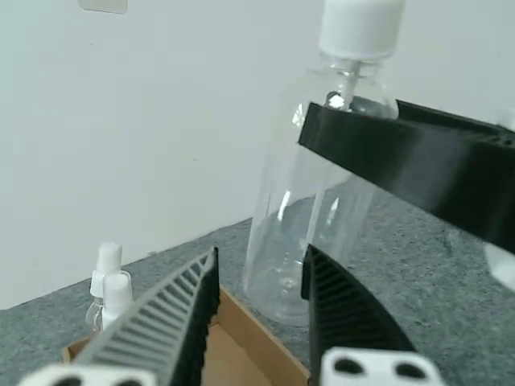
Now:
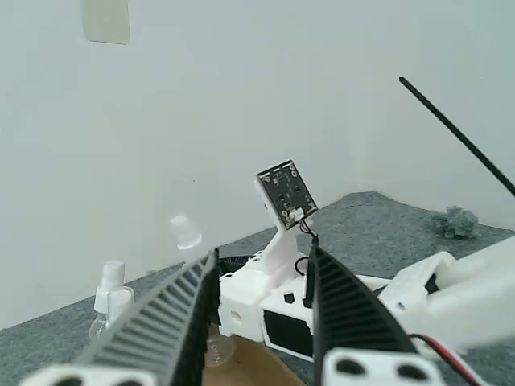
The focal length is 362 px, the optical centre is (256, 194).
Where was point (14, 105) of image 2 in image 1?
[6, 79]
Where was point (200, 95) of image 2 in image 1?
[201, 70]
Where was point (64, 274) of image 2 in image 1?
[63, 255]
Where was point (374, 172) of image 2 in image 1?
hidden
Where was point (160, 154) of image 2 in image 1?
[160, 133]
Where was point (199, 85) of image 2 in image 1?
[200, 60]
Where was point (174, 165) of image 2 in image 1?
[174, 144]
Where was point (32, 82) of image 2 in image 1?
[24, 54]
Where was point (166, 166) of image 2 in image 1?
[166, 144]
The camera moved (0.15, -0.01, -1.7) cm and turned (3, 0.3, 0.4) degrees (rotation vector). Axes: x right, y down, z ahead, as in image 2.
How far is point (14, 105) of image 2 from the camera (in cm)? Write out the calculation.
In image 1: (6, 79)
Lens distortion: small
Without the rotation = (6, 79) rotated by (-3, -0.3, -0.4) degrees = (6, 101)
Shift in x = 6 - 14 = -8 px, too small to triangulate
Estimated depth ≈ 41.4 cm
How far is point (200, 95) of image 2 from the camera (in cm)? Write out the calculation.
In image 1: (201, 70)
Lens distortion: small
Without the rotation = (201, 70) rotated by (-3, -0.3, -0.4) degrees = (199, 91)
Shift in y = 91 - 95 = -4 px, too small to triangulate
Estimated depth ≈ 55.7 cm
